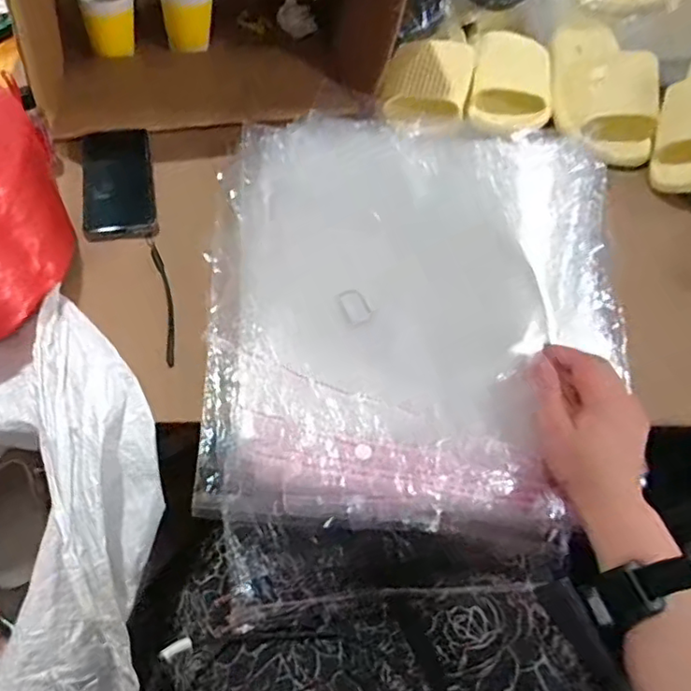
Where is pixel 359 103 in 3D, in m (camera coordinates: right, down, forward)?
(0.005, -0.292, 0.778)

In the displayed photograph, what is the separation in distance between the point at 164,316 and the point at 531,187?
1.348 ft

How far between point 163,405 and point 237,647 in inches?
8.58

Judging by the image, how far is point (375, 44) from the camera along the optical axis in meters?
0.879

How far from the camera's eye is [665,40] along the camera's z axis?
1.074 meters

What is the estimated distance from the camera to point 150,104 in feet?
2.453

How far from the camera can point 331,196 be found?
65.4 cm

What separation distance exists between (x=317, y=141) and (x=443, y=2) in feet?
1.120

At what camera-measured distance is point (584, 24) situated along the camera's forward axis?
3.114ft

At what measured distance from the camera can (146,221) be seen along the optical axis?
629 millimetres

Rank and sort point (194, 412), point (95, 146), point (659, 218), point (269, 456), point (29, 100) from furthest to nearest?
point (659, 218) → point (95, 146) → point (29, 100) → point (194, 412) → point (269, 456)

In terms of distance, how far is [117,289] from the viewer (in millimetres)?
578

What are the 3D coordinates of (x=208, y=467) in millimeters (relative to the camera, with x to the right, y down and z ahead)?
(-116, 102, 473)

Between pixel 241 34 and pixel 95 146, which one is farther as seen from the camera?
pixel 241 34

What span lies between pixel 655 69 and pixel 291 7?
18.46 inches

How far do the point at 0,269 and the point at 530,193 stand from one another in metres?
0.543

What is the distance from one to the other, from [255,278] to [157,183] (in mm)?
213

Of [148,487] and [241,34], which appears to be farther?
[241,34]

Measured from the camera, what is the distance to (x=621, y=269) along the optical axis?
31.69 inches

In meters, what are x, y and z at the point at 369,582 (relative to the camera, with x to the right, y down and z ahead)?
(0.016, 0.220, 0.551)

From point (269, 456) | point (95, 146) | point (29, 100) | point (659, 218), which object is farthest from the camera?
point (659, 218)

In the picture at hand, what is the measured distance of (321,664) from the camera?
49.6 centimetres
